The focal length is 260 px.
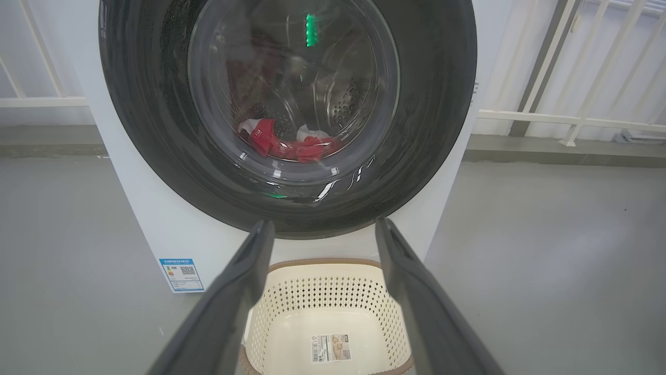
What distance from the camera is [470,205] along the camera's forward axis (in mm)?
1011

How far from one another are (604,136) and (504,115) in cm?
69.0

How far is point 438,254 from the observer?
759 millimetres

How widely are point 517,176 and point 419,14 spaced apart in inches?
49.76

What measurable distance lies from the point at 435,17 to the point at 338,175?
25.0 centimetres

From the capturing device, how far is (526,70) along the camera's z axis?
1.193m

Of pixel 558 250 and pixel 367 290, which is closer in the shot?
pixel 367 290

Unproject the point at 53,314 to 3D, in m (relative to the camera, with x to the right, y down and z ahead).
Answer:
(-0.547, 0.225, 0.466)

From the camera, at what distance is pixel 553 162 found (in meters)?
1.346

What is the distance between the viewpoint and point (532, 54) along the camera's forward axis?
1155 mm

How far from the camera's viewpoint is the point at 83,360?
0.415m

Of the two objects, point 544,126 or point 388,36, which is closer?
point 388,36

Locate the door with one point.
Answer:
[432, 157]

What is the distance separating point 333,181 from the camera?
1.429 ft

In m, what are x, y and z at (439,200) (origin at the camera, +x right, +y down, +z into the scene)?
(0.191, 0.001, 0.454)

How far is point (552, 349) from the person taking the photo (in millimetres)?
547

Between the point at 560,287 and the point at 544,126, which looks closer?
the point at 560,287

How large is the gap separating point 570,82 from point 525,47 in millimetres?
301
